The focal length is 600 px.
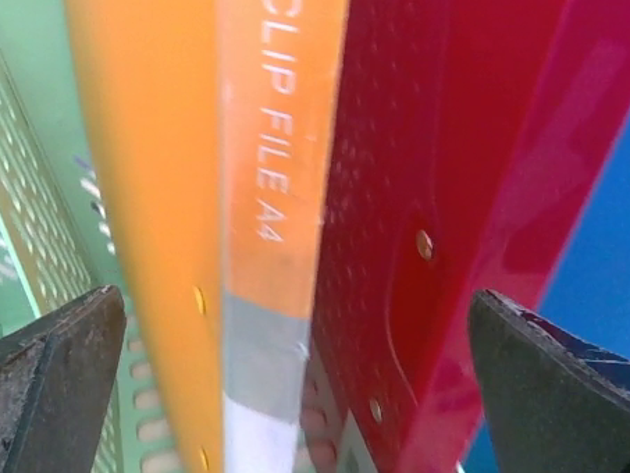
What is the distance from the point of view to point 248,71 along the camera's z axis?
0.100 meters

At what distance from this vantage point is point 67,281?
0.333 m

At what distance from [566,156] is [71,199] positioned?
0.313m

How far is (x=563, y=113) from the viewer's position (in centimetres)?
13.3

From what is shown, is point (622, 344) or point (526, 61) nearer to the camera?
point (526, 61)

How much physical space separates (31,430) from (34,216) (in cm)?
22.7

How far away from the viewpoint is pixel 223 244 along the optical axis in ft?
0.421

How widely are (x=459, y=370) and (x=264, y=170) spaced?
0.366 feet

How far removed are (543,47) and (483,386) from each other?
0.075 m

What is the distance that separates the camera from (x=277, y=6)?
3.63 inches

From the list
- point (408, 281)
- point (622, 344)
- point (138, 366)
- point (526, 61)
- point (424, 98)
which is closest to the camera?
point (526, 61)

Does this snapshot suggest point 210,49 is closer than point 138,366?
Yes

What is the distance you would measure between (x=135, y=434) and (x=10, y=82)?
0.220 metres

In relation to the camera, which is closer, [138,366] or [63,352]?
[63,352]

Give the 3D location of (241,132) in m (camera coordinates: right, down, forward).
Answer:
(-0.013, -0.019, 0.108)

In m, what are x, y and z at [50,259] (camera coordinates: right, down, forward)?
(-0.139, 0.012, 0.310)

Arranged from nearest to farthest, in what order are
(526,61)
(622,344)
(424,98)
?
(526,61) < (424,98) < (622,344)

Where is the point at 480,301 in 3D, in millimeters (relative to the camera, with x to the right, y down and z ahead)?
(39, 15, 142)

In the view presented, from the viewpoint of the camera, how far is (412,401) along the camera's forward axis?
21.0 cm

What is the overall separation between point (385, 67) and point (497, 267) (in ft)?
0.228

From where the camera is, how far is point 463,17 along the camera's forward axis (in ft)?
0.481

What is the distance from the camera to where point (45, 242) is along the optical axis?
12.22 inches

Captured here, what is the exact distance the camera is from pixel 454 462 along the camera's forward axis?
0.221m
